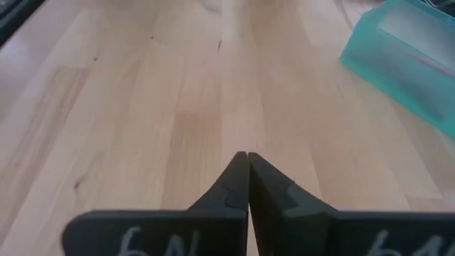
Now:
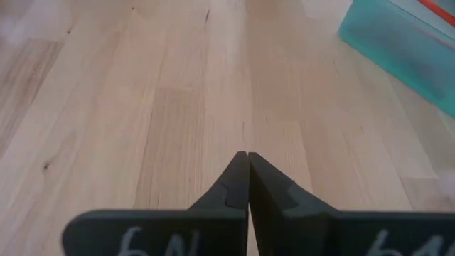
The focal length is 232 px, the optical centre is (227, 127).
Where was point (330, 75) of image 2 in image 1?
[334, 98]
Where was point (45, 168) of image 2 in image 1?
[76, 186]
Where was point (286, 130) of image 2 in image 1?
[296, 151]
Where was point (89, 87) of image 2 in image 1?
[114, 110]
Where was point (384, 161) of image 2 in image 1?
[390, 181]
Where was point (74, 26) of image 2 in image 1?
[99, 54]
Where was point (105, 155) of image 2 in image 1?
[130, 174]
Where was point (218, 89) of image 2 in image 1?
[232, 113]
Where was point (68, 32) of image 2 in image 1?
[95, 60]
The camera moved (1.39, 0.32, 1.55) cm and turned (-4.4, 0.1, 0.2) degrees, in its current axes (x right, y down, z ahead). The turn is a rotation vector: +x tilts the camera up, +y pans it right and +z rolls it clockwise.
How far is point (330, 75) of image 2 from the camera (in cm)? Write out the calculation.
Match in image 1: (334, 98)
Lens distortion: small
Without the rotation = (334, 98) rotated by (4.4, -0.1, -0.2) degrees = (335, 79)
Parallax in x = 335 - 330 = 5 px, too small to triangulate
Depth ≈ 27.9 cm
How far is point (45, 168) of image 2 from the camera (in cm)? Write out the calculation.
Match in image 1: (76, 186)
Lens distortion: small
Without the rotation = (76, 186) rotated by (4.4, -0.1, -0.2) degrees = (78, 168)
Parallax in x = 78 - 45 = 33 px
Pixels from centre = 78 - 227 = -149 px
Depth = (focal length * move right - pixels from centre * move ahead) / parallax = (232 * 1.39 - (-149) * 1.55) / 33 = (322.48 - (-230.95)) / 33 = 553.43 / 33 = 16.8 cm
